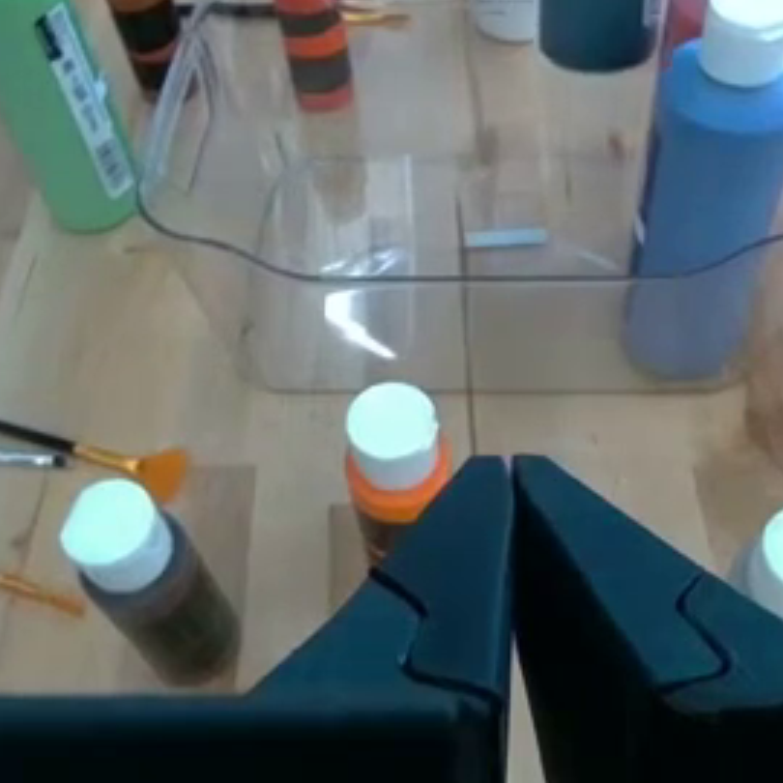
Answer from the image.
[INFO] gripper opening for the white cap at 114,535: 3.2 cm
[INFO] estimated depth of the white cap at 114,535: 26.2 cm
